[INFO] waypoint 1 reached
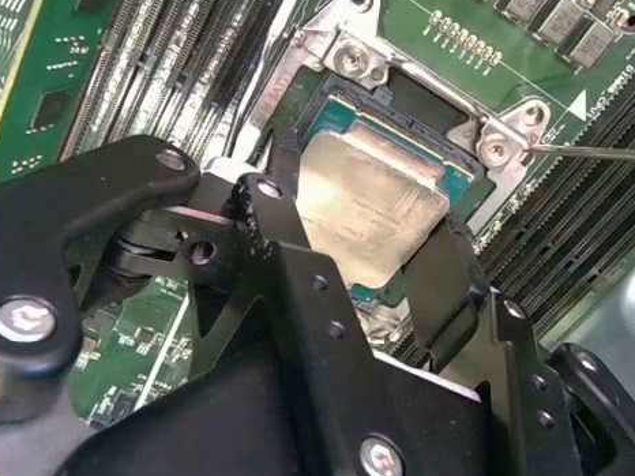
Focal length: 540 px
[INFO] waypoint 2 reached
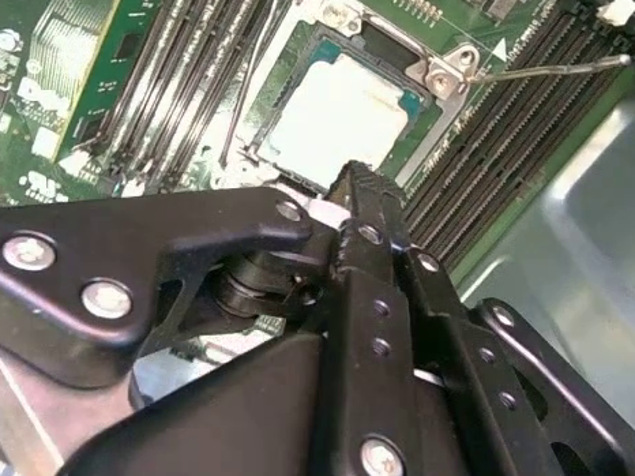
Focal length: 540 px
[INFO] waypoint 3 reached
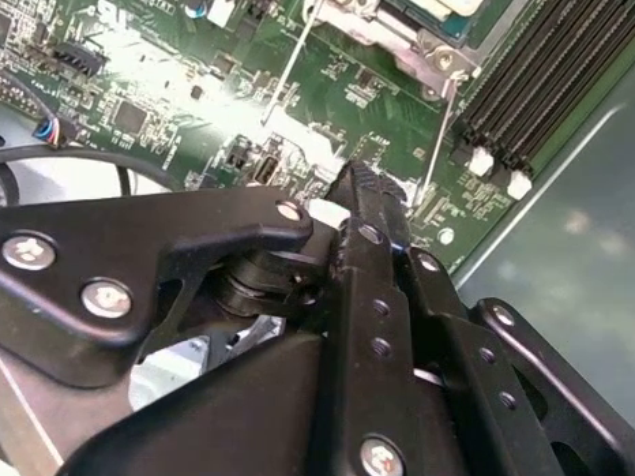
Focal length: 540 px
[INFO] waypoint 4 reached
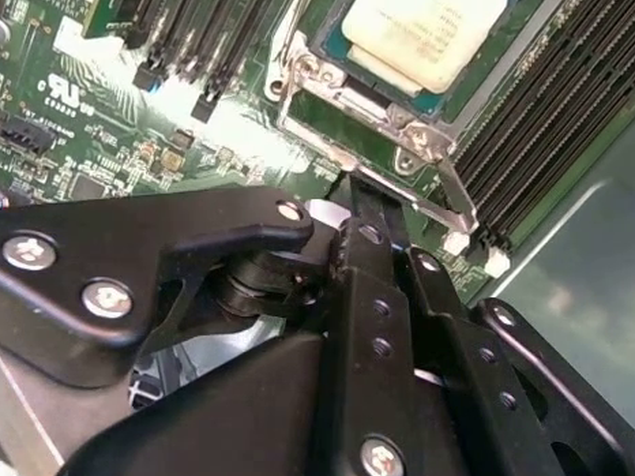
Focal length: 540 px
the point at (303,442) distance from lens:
6.8 centimetres.
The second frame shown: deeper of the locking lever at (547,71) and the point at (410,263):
The locking lever at (547,71).
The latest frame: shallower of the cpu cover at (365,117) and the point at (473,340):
The point at (473,340).
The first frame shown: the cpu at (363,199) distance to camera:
14.2 centimetres.
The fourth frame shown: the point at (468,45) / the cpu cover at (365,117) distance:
4.1 centimetres.
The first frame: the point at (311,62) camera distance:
13.7 centimetres.
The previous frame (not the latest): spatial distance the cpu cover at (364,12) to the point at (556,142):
9.9 centimetres.
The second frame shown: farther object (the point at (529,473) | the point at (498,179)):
The point at (498,179).
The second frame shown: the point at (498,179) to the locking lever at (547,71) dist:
4.6 centimetres.
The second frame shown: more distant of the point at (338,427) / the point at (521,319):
The point at (521,319).
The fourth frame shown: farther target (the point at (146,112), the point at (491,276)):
The point at (491,276).
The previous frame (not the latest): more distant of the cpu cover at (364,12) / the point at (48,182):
The point at (48,182).
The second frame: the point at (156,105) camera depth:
20.8 centimetres.
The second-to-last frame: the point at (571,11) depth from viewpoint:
20.0 centimetres.
